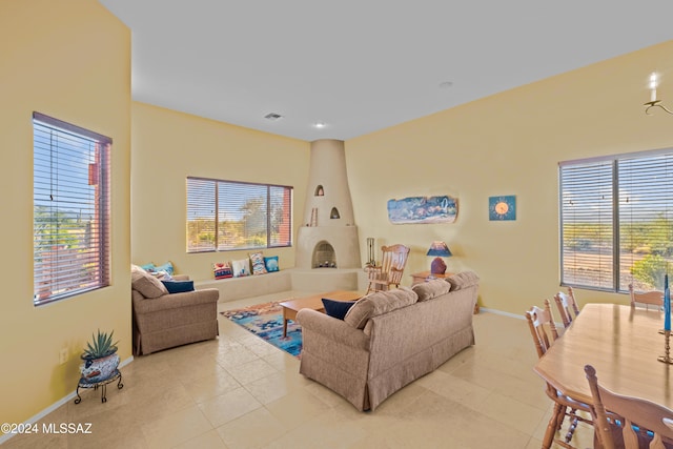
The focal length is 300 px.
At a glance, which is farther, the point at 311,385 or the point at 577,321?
the point at 311,385

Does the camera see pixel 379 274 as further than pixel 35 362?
Yes

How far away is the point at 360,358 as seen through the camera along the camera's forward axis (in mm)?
2398

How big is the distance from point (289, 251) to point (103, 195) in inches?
175

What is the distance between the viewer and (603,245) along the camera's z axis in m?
3.84

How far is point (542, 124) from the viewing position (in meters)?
4.27

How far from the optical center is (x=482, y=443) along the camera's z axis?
2021 mm

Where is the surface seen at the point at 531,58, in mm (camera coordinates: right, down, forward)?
(2372, -2020, 3701)

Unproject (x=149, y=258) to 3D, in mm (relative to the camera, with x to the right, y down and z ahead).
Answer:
(-3154, 569, 5145)

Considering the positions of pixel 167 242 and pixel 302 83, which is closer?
pixel 302 83

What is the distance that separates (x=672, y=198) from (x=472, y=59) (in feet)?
8.91

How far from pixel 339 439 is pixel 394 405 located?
592mm

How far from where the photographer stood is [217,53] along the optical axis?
11.8ft

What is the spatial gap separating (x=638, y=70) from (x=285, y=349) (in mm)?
5249

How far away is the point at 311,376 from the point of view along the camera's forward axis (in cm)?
283

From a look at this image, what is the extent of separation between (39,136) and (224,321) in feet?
10.4

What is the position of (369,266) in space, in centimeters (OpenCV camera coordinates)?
(68, 87, 627)

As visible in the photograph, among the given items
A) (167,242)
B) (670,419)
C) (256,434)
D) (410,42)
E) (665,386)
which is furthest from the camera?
(167,242)

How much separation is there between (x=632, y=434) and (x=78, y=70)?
13.8ft

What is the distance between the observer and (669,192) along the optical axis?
3.40m

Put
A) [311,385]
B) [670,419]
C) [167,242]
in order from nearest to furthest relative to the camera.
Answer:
[670,419]
[311,385]
[167,242]

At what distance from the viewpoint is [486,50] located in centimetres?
355

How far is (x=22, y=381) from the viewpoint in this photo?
219 cm
